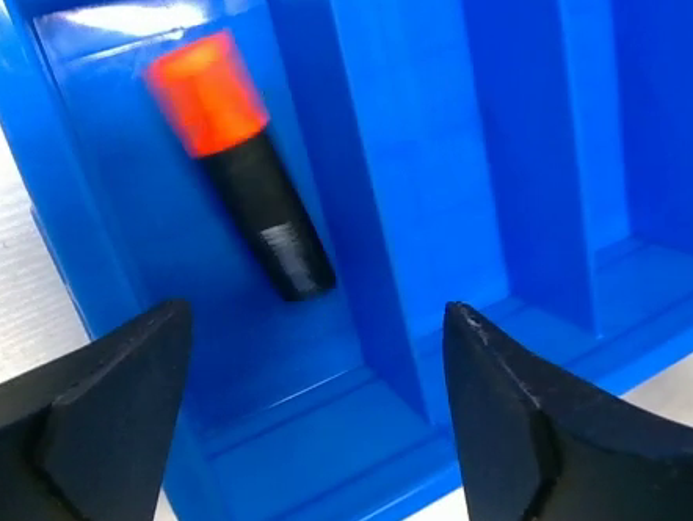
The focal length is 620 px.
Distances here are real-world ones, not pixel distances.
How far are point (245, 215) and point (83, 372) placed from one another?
0.438 ft

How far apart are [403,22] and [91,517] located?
213mm

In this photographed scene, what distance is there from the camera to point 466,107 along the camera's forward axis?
269 mm

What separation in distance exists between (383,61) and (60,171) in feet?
0.486

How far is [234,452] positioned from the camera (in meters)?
0.248

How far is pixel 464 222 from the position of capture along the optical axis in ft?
0.937

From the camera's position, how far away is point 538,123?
0.795 feet

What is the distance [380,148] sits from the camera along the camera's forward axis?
0.258 m

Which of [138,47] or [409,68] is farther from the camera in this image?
[409,68]

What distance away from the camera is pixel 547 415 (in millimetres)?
81

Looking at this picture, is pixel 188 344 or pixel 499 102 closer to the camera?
pixel 188 344

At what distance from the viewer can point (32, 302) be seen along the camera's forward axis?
0.222 metres

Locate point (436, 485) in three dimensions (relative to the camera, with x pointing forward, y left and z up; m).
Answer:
(0.211, -0.031, -0.076)

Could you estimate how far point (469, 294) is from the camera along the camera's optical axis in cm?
29.8

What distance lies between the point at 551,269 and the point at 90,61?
201 mm

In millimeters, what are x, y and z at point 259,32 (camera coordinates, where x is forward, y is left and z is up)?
(225, 32, 85)

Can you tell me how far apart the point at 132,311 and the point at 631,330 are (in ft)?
0.662

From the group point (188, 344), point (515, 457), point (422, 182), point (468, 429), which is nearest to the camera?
point (515, 457)

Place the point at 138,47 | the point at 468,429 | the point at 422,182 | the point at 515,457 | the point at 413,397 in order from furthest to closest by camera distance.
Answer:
the point at 422,182
the point at 413,397
the point at 138,47
the point at 468,429
the point at 515,457

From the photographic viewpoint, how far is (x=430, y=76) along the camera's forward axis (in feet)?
0.847

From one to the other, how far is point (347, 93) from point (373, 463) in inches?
5.09

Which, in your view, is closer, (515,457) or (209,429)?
(515,457)

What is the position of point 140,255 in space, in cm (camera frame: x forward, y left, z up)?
(23.0, 7.8, 0.2)
